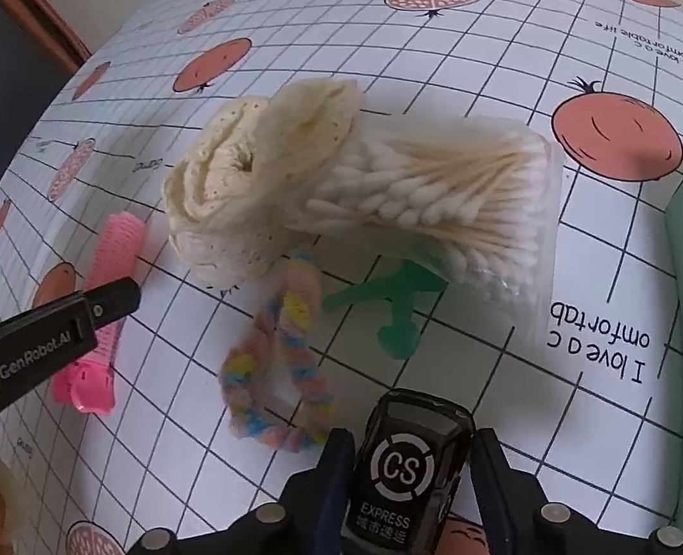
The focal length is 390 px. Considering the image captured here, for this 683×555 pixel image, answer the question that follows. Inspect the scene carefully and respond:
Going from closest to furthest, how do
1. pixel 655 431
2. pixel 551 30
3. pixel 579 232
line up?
1. pixel 655 431
2. pixel 579 232
3. pixel 551 30

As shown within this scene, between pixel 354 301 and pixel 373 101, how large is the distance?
0.375 ft

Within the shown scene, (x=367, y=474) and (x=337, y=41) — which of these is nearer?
(x=367, y=474)

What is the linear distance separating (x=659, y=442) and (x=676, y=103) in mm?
177

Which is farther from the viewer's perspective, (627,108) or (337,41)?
(337,41)

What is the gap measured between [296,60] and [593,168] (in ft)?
0.65

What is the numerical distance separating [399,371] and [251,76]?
0.22m

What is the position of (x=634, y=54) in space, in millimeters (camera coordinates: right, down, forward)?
(169, -149, 163)

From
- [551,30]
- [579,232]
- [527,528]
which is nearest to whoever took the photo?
[527,528]

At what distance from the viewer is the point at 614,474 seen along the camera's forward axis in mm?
96

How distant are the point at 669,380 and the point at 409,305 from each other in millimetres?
104

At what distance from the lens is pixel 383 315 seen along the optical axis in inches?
5.84

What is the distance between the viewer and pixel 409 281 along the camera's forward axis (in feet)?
0.49

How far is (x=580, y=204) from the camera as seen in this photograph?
0.459ft

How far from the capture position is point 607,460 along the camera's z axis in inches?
3.90

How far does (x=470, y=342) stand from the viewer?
0.14 m

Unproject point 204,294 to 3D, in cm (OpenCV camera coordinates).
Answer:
(-6.6, 0.7, 18.1)

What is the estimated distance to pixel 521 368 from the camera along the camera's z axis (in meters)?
0.12

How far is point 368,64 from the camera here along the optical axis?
0.706ft

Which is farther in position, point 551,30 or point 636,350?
point 551,30

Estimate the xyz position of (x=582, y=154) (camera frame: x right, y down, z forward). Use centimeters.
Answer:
(10.6, -6.0, 14.8)

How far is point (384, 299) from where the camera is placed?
15.1 centimetres

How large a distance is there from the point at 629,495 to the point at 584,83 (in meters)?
0.20
